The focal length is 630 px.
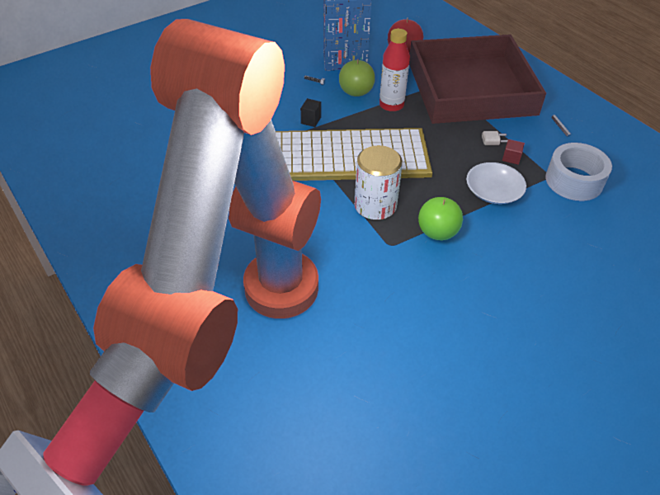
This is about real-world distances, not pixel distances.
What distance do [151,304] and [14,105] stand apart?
3.149 feet

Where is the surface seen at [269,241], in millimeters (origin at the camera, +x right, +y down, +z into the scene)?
(-82, -8, 855)

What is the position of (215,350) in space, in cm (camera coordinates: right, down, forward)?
(-10.4, 9.3, 57.5)

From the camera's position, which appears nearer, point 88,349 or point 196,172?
point 196,172

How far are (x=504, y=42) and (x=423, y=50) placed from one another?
182 mm

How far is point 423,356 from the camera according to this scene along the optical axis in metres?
0.91

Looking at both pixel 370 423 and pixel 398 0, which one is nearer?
pixel 370 423

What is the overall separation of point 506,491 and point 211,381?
0.41 meters

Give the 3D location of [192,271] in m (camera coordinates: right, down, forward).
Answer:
(-0.121, 0.021, 0.555)

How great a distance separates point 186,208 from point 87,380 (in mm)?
1229

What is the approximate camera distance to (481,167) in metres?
1.15

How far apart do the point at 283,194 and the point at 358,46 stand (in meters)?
0.69

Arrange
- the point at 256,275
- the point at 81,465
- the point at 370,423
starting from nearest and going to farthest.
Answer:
the point at 81,465, the point at 370,423, the point at 256,275

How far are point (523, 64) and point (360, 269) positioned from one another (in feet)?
2.06

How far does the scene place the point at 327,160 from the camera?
1.16 meters

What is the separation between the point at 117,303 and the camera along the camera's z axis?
0.55 meters

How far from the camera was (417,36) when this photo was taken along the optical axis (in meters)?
1.38

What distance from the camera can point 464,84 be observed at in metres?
1.35

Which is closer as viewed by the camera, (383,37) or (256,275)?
(256,275)

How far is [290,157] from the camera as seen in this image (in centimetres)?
116.9

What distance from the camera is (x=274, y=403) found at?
2.831 feet

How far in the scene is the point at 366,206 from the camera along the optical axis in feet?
3.50

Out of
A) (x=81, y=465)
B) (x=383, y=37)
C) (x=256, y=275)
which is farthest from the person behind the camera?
(x=383, y=37)
